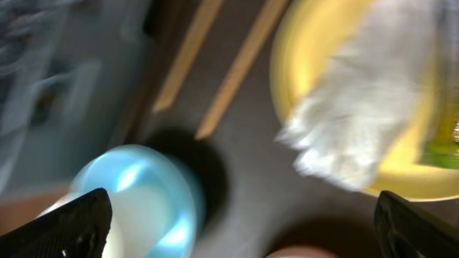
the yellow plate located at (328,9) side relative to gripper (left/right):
right
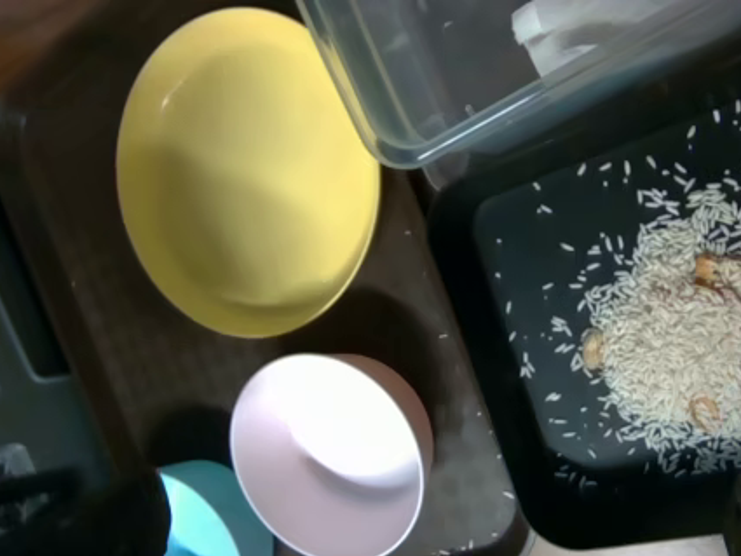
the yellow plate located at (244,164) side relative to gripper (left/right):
left
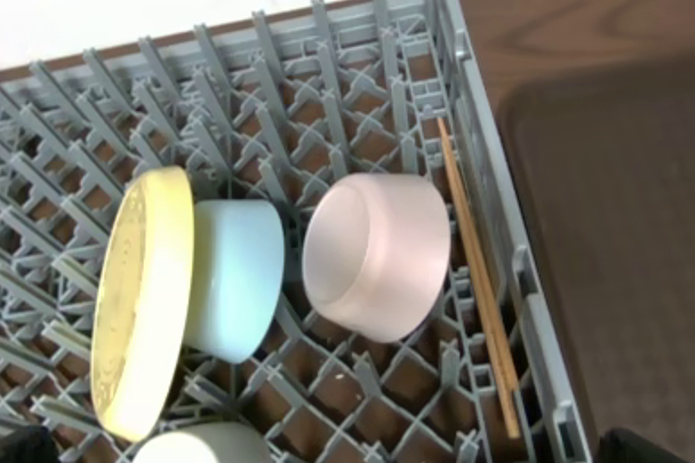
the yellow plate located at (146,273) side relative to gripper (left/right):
left
